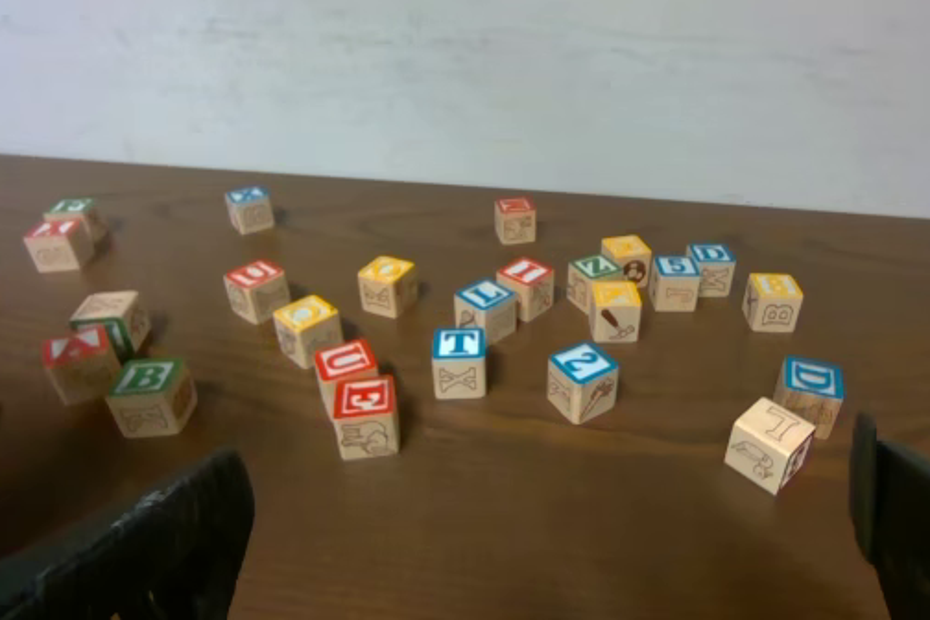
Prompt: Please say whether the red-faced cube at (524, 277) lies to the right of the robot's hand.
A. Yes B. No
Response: B.

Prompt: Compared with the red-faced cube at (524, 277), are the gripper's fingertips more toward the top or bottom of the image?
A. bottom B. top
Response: A.

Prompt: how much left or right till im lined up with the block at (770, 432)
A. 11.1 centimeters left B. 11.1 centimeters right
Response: B.

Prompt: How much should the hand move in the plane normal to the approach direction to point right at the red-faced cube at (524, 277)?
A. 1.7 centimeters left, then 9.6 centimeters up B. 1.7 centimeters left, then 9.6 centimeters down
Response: B.

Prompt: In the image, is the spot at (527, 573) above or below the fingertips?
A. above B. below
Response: B.

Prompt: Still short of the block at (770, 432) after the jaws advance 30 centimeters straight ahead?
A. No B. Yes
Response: A.

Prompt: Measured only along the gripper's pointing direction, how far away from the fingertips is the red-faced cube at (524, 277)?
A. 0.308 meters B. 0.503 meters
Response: A.

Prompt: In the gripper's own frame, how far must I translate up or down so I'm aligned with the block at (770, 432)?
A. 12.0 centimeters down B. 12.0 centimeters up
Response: A.

